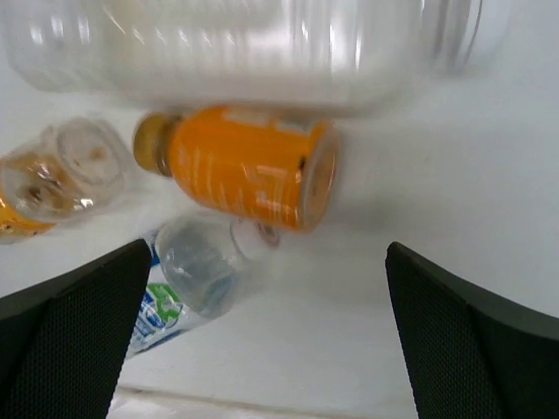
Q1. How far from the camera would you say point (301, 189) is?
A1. Around 19.1 cm.

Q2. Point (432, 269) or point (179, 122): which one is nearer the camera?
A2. Point (432, 269).

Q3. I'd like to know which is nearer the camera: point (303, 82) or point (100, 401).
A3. Point (100, 401).

